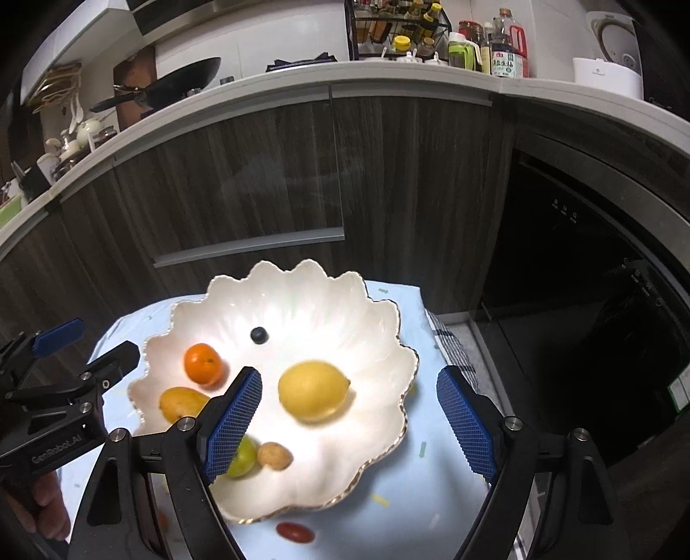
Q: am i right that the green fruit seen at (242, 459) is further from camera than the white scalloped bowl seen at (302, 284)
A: No
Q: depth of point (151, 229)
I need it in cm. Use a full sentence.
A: Point (151, 229) sits 56.7 centimeters from the camera.
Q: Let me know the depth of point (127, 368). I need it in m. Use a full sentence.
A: The distance between the lens and point (127, 368) is 0.115 meters.
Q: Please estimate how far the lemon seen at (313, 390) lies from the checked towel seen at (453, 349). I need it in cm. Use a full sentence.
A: The checked towel seen at (453, 349) lies at a distance from the lemon seen at (313, 390) of about 17.4 centimeters.
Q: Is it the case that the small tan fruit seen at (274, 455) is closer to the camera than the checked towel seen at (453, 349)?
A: Yes
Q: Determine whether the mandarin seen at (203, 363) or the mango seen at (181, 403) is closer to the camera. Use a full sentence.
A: Checking the mandarin seen at (203, 363) against the mango seen at (181, 403), the one with less depth is the mango.
